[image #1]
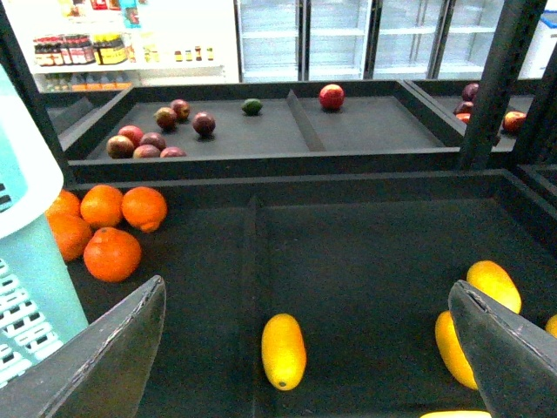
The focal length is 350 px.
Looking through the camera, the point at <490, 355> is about 84 mm away.
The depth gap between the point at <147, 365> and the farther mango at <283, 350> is 380 mm.
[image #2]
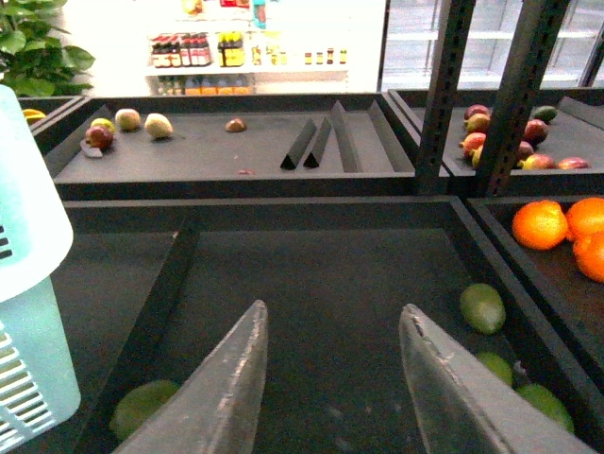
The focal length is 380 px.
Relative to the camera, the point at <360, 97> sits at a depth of 1514 mm.
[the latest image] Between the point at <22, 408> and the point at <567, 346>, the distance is 625 mm.
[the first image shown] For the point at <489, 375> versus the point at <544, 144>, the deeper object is the point at <544, 144>.
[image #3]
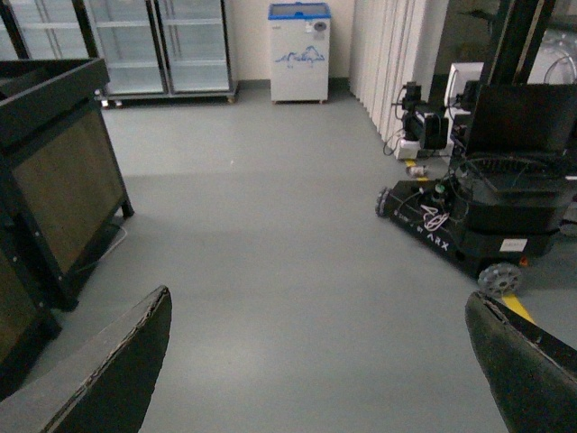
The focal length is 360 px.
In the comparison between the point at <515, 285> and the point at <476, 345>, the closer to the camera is the point at <476, 345>.
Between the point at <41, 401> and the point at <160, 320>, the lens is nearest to the point at <41, 401>.
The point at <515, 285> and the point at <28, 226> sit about 1491 mm from each other.
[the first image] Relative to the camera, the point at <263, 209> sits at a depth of 841 mm.
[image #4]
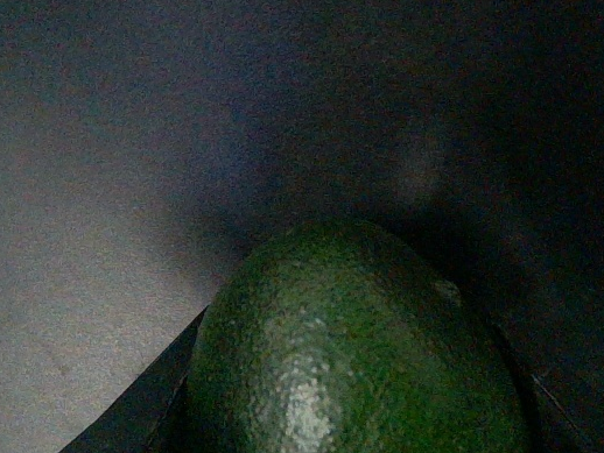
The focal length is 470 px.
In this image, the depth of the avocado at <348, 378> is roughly 62 mm.
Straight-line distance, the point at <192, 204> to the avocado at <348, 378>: 61 mm.
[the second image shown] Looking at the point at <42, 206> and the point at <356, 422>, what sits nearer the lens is the point at <42, 206>.
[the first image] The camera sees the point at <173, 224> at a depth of 802 mm.
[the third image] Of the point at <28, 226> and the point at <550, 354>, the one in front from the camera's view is the point at <550, 354>.
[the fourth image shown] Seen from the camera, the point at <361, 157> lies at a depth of 106 mm.
